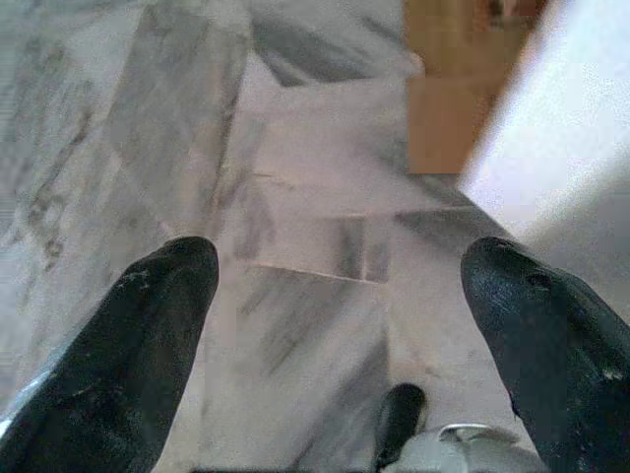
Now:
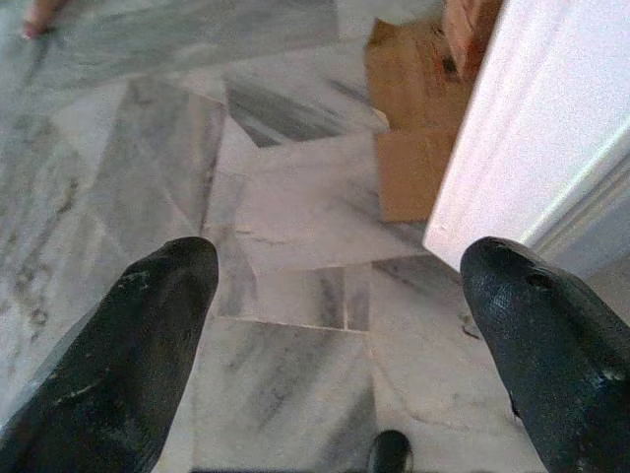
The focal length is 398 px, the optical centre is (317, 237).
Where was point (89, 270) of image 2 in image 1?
[103, 204]
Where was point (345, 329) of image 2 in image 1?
[362, 280]
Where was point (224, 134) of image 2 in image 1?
[247, 70]
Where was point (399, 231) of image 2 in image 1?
[425, 184]
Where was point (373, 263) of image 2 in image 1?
[396, 215]
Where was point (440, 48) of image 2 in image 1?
out of view
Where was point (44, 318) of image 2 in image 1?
[58, 249]
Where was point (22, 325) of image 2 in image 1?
[36, 256]
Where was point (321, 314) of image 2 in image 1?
[339, 264]
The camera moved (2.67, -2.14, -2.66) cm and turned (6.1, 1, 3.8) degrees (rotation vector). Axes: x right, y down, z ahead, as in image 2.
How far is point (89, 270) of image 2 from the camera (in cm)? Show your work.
Match in image 1: (103, 204)
Lens distortion: small
Without the rotation = (103, 204) rotated by (-6.1, -1, -3.8) degrees = (94, 261)
Shift in y = 261 − 270 = -9 px, too small to triangulate
Depth by eye ≈ 87.0 cm
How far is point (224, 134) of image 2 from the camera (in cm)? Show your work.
Match in image 1: (247, 70)
Lens distortion: small
Without the rotation = (247, 70) rotated by (-6.1, -1, -3.8) degrees = (233, 122)
Shift in y = 122 − 134 = -12 px
Pixels from centre = 122 − 237 = -115 px
Depth = (focal length × move down − pixels from centre × move ahead) / shift = (398 × (-2.14) − (-115) × (-2.66)) / (-12) = (-851.72 − 305.9) / (-12) = -1157.62 / (-12) = 96.5 cm
